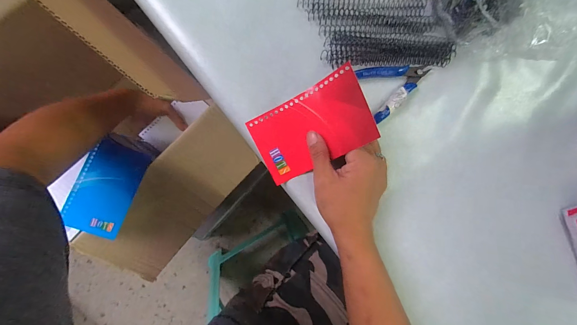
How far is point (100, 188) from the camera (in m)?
0.351
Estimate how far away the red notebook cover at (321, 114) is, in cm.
26.0
